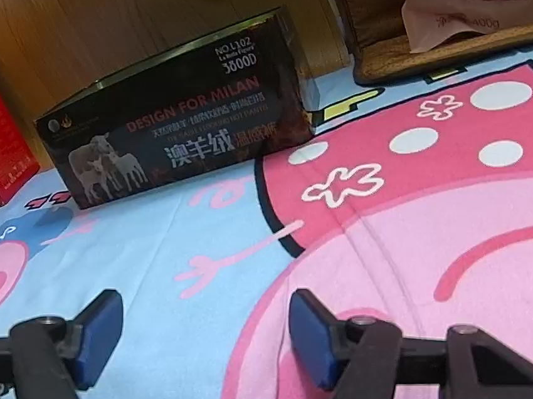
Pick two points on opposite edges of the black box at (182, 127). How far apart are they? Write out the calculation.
Physical size ≈ 8.8 cm
Edge pixels: (156, 55), (199, 173)
Apparent size = √((199 - 156)² + (173 - 55)²) = 126 px
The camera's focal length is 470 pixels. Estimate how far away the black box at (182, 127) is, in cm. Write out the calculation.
Distance = focal length · physical size / apparent size = 470 · 8.8 / 126 = 32.8 cm
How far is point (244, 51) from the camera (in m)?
0.286
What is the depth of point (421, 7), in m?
0.349
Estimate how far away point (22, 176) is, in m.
0.579
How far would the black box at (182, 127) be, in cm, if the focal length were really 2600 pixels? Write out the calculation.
Distance = focal length · physical size / apparent size = 2600 · 8.8 / 126 = 181.6 cm
